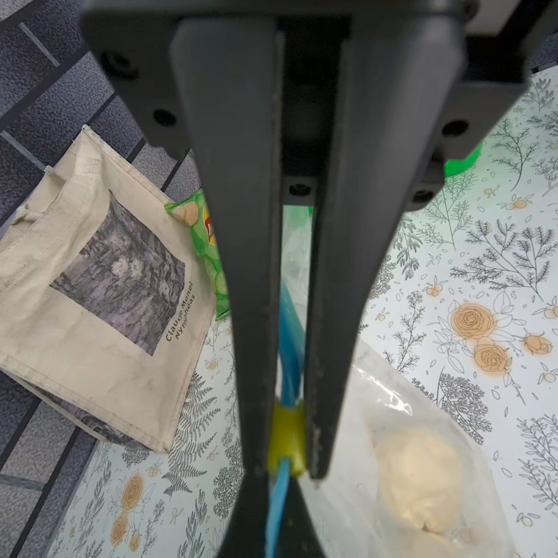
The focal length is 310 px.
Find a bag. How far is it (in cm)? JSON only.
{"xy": [87, 305], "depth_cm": 38.1}
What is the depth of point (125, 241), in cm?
40.6
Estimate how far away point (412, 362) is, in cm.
34.0
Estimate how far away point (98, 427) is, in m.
0.468
